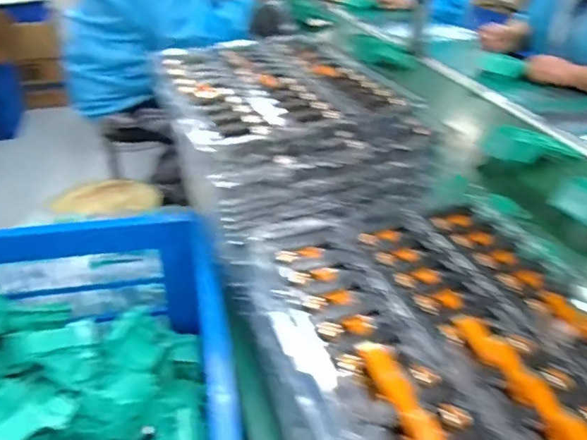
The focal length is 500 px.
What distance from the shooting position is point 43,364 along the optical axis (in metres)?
0.599

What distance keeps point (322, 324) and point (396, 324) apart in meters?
0.056

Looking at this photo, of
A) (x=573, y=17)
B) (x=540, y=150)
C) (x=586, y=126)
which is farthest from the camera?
(x=573, y=17)

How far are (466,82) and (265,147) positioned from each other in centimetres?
106.1

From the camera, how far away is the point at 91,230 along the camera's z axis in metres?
0.674

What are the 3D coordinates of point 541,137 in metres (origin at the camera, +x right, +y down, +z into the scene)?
(0.503, -0.167, 1.006)

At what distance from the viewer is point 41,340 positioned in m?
0.627

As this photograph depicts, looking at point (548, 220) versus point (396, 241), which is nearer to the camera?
point (396, 241)

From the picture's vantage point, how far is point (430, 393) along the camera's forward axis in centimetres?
32.9

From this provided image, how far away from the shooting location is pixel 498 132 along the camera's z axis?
0.991 meters

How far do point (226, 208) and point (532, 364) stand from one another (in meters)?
0.311

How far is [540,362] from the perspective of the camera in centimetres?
35.1

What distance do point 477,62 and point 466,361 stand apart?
132.4 centimetres

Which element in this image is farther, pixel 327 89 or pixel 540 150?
pixel 540 150

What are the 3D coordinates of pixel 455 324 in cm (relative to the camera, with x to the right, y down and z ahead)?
(12.4, 8.0, 38.2)

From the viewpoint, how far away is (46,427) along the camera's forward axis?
55.2 cm

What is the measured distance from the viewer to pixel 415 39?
1637 mm

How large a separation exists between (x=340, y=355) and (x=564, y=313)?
18.8 centimetres

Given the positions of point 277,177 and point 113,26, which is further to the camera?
point 113,26

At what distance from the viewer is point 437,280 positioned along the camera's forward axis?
16.89 inches

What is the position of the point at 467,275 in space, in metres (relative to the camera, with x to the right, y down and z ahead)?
(0.152, 0.048, 0.435)

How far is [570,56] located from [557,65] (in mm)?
49

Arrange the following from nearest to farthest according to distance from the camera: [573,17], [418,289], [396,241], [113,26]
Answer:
[418,289]
[396,241]
[573,17]
[113,26]
